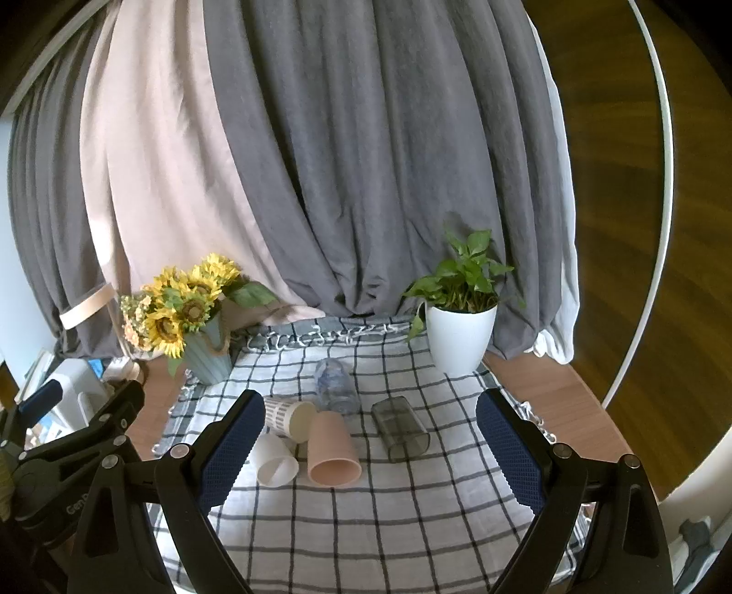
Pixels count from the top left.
> which of pixel (310, 459) and pixel (540, 350) does the camera see from farther away
Tell me briefly.
pixel (540, 350)
> Is pixel (216, 361) less than 0.7 m from the camera?
yep
> Seen from the camera, which is farther off, pixel (158, 159) or pixel (183, 254)? Tell me briefly.
It would be pixel (183, 254).
> distance pixel (163, 225) and pixel (540, 350)
Tell me briefly.
Estimated: 0.906 m.
